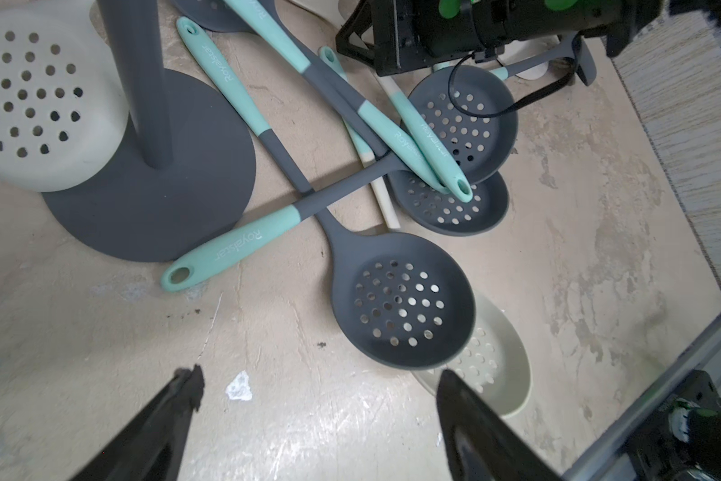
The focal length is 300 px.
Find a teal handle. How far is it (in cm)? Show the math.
Pixel: (219, 253)
Edge pixels: (161, 283), (299, 214)
Size in the image = sqrt((299 - 161)^2 + (283 - 214)^2) = 154 px
Physical size: about 10.1 cm
Depth = focal length * physical size / size in the image = 300 * 10.1 / 154 = 19.7 cm
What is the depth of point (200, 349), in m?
0.198
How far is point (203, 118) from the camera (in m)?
0.232
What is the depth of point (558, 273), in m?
0.347
